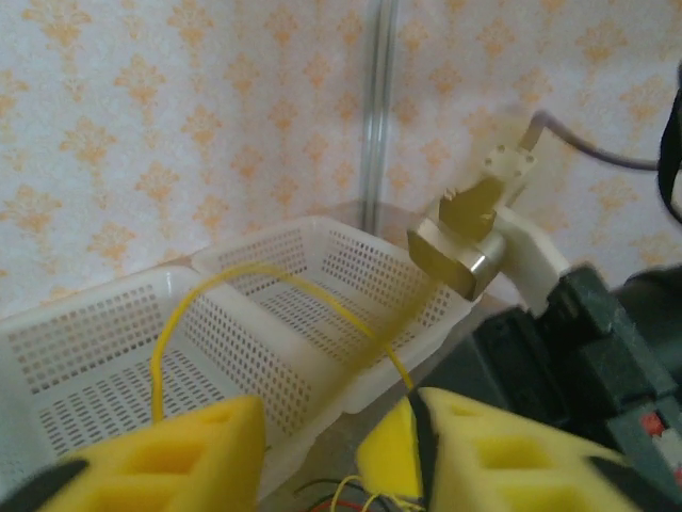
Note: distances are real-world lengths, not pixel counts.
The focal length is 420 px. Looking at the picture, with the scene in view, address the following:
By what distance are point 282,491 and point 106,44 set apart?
502 mm

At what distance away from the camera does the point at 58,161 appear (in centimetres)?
45.4

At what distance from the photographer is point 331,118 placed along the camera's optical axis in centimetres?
73.4

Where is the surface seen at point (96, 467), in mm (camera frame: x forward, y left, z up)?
(62, 36, -32)

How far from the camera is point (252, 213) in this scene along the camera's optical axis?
679 millimetres

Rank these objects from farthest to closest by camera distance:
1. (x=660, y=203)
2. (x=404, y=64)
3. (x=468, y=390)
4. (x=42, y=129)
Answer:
1. (x=404, y=64)
2. (x=660, y=203)
3. (x=42, y=129)
4. (x=468, y=390)

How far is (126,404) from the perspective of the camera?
490mm

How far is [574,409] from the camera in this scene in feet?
0.439

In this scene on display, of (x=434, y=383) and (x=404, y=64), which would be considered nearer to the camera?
(x=434, y=383)

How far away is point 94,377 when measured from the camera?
0.521 meters

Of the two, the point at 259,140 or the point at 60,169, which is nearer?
the point at 60,169

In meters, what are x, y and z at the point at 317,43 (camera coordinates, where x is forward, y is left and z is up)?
(0.651, 0.030, 0.334)

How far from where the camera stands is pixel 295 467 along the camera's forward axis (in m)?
0.417

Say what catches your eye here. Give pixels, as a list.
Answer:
- yellow cable (269, 270)

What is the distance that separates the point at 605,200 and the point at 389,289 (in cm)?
33.3

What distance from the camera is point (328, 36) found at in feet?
2.181

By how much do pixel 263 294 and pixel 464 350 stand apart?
572 mm

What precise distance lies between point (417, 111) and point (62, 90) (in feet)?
1.760
